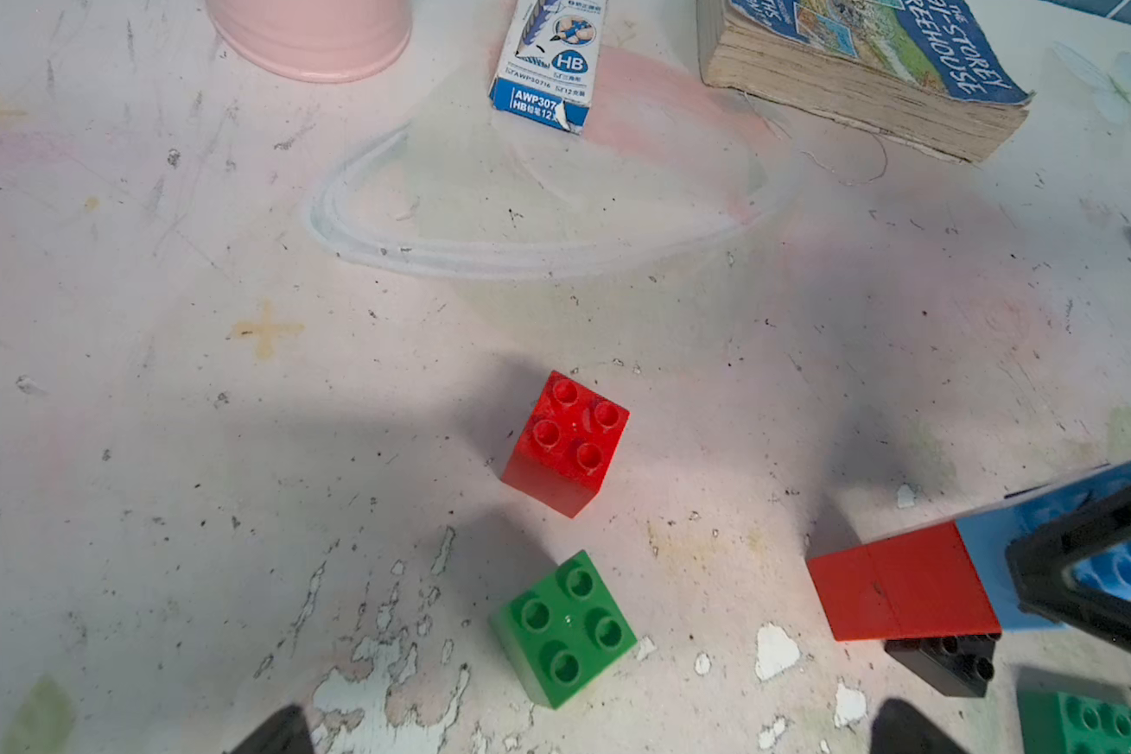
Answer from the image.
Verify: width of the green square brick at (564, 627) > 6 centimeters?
No.
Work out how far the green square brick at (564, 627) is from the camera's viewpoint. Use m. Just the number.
0.177
